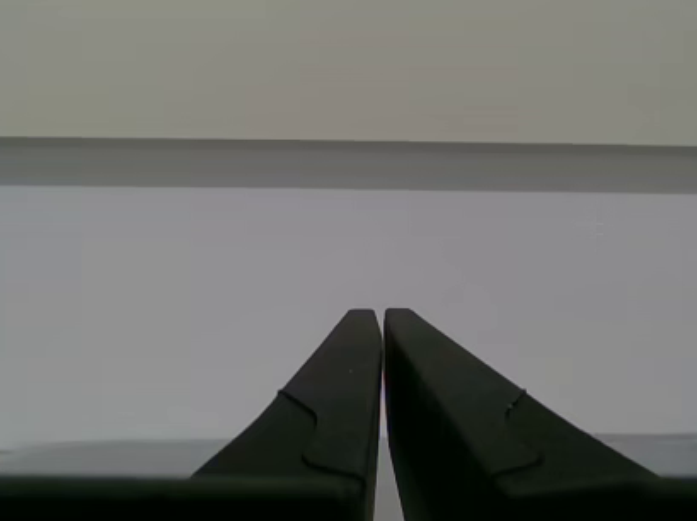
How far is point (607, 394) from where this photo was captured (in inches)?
25.04

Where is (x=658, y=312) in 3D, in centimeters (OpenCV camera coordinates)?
(27.2, 4.5, 60.3)

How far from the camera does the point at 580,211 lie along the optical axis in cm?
55.9

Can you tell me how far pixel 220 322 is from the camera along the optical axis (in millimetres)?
581

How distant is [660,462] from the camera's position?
0.617 meters

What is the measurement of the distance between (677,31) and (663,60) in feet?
0.067

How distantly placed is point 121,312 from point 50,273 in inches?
2.67

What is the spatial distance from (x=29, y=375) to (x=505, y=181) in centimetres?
44.7

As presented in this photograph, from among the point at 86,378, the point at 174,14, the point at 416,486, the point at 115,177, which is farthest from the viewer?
the point at 86,378

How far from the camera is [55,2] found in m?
0.426

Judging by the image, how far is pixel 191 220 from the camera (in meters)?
0.541

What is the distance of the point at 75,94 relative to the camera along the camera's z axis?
17.78 inches

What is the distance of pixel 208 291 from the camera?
568 mm

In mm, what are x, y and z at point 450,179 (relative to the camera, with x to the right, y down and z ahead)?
(81, -65, 541)

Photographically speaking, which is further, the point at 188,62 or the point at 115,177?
the point at 115,177

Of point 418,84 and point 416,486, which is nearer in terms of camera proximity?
point 416,486

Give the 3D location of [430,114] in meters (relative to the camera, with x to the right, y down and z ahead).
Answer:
(0.058, -0.104, 0.476)

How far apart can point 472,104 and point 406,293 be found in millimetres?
179

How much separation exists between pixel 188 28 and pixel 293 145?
0.418 feet

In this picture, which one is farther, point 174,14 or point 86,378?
point 86,378

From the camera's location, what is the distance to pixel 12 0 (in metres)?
0.423

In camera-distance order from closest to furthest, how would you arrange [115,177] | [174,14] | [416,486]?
1. [416,486]
2. [174,14]
3. [115,177]
